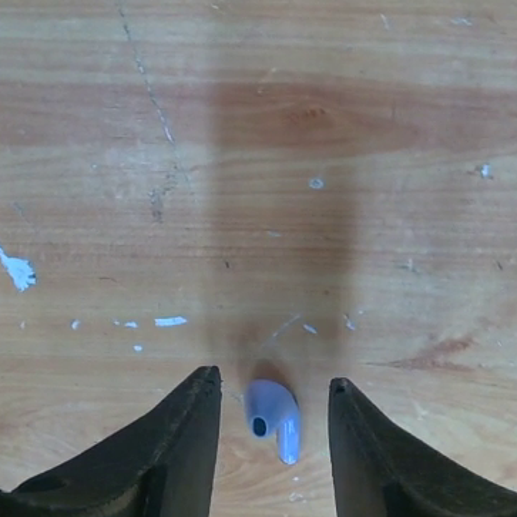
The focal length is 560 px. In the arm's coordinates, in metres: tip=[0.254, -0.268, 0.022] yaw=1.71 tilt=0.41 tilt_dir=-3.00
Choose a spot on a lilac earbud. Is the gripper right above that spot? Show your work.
Lilac earbud: pixel (271, 406)
Spot straight below the gripper: (270, 374)
Error right in the picture ~ 0.000 m
Error up in the picture ~ -0.006 m
Picture right, in the arm's axes = (cos(yaw), sin(yaw)) = (cos(1.71), sin(1.71)) = (-0.139, 0.990)
Picture up, in the arm's axes = (-sin(yaw), cos(yaw)) = (-0.990, -0.139)
Move = error right * picture right + error up * picture up = 0.000 * (-0.139, 0.990) + (-0.006) * (-0.990, -0.139) = (0.006, 0.001) m
Target = tip + move = (0.254, -0.268) + (0.006, 0.001) = (0.260, -0.267) m
Distance to move = sqrt(0.006**2 + 0.001**2) = 0.006 m
Lined up (within 0.02 m)? 0.006 < 0.02, so yes
